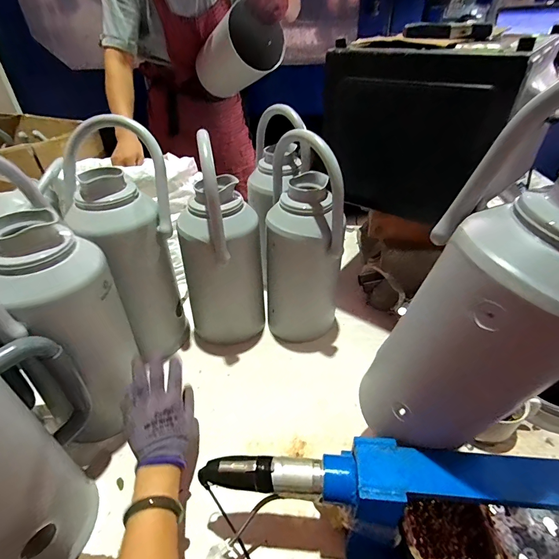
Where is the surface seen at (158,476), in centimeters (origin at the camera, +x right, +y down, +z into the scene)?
(-16.0, 26.1, 44.6)

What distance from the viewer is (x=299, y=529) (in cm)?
48.5

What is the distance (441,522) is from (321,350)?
370 mm

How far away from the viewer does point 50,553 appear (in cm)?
42.5

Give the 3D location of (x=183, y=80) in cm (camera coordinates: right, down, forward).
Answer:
(-32.6, -67.3, 114.2)

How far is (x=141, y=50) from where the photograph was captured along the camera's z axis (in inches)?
41.03

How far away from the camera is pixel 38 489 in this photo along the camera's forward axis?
15.61 inches

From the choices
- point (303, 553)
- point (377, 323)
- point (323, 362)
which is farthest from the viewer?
point (377, 323)

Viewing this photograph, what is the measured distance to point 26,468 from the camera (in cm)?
37.3

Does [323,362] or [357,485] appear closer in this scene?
[357,485]

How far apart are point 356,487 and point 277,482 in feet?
0.302

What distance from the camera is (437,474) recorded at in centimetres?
38.0

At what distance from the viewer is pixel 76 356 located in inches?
20.91

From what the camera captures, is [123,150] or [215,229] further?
[123,150]

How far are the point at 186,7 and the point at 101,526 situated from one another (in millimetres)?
1262

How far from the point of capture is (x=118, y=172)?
0.579 meters

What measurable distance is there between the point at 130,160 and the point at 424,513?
3.212ft

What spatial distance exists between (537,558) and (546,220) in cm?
44.9

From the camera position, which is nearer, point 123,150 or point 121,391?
point 121,391

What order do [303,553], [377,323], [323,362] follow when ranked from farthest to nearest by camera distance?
[377,323]
[323,362]
[303,553]

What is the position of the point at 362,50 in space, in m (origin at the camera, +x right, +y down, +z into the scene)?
(0.140, -0.385, 0.569)

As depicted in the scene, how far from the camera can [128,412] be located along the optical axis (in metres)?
0.486

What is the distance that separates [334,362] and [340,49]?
0.597 m
